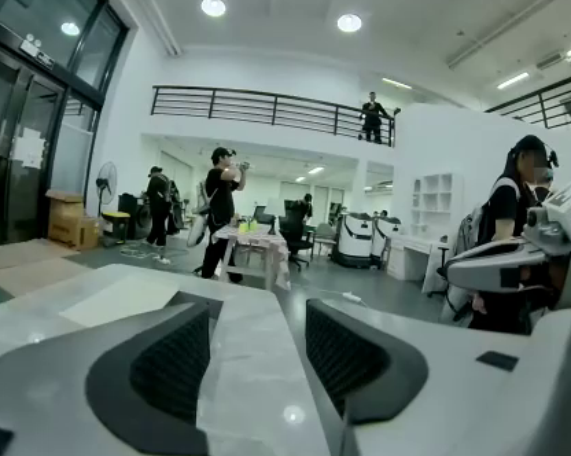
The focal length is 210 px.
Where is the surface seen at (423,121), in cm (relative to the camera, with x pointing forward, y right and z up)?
(352.9, 283.0, 202.6)

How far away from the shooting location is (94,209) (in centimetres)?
281.7

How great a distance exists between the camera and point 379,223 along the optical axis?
13.772 feet

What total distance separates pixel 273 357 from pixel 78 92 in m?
4.318

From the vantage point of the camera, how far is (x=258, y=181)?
22.426 ft

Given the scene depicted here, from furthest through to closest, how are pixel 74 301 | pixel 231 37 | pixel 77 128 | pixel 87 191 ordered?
1. pixel 231 37
2. pixel 87 191
3. pixel 77 128
4. pixel 74 301

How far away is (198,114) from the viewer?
161.08 inches

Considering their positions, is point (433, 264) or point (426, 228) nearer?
point (433, 264)

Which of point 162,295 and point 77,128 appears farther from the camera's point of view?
point 77,128

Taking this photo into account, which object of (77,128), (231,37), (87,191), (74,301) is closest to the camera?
(74,301)

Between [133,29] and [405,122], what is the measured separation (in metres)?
6.247

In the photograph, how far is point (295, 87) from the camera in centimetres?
428.8

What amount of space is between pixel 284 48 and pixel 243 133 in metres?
2.401

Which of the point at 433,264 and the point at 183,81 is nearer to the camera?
the point at 433,264

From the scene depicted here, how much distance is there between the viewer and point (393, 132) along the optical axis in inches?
186.95

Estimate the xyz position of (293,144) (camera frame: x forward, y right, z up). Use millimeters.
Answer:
(4290, 193, 1791)

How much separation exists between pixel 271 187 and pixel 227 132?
304.8 cm

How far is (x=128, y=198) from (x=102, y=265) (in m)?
1.786

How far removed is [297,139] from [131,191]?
3922 mm

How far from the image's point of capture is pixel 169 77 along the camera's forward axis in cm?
381.1

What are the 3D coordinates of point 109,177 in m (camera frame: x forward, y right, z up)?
(2.796, -3.068, 0.817)

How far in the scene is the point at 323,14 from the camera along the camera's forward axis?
352.9 centimetres

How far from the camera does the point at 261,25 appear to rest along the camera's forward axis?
3.554 meters
